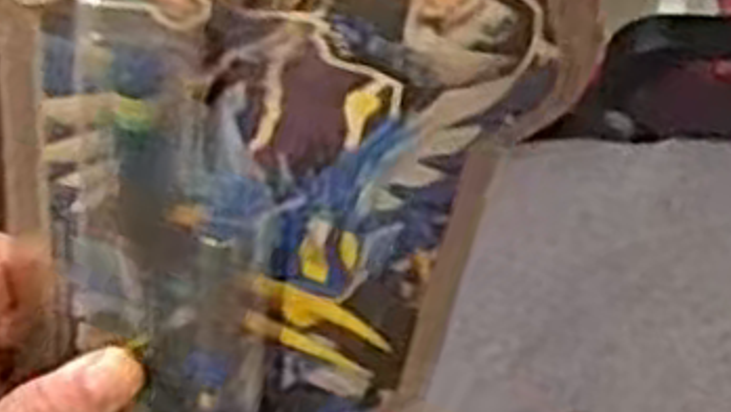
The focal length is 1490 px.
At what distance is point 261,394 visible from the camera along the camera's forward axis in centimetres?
43.0

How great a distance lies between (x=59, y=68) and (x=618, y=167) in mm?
734

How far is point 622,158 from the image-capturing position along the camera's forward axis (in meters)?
1.046

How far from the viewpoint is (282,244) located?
0.394 meters

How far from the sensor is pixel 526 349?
1.011 meters

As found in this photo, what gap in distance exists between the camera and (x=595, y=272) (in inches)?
40.11

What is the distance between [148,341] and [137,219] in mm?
40

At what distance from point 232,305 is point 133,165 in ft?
0.176

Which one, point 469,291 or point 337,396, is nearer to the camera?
point 337,396

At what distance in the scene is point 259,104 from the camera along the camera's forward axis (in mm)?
364

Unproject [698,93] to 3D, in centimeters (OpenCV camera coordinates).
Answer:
(25.5, -8.6, 114.8)

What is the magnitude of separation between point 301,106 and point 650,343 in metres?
0.690

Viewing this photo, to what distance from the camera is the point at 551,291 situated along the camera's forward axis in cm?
101.8

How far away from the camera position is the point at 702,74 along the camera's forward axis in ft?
3.745

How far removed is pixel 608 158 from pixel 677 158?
50 millimetres

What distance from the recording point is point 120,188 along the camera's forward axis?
1.223ft

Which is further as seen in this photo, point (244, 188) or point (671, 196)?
point (671, 196)

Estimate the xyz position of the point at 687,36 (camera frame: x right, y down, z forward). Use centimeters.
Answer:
(24.2, -12.7, 112.6)

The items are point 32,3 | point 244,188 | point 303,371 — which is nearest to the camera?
point 32,3

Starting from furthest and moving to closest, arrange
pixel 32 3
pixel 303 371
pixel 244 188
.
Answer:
1. pixel 303 371
2. pixel 244 188
3. pixel 32 3

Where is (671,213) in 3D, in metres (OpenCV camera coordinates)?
(0.211, 0.005, 1.035)

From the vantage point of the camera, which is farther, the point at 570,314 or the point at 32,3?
the point at 570,314

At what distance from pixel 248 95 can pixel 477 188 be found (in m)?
0.068
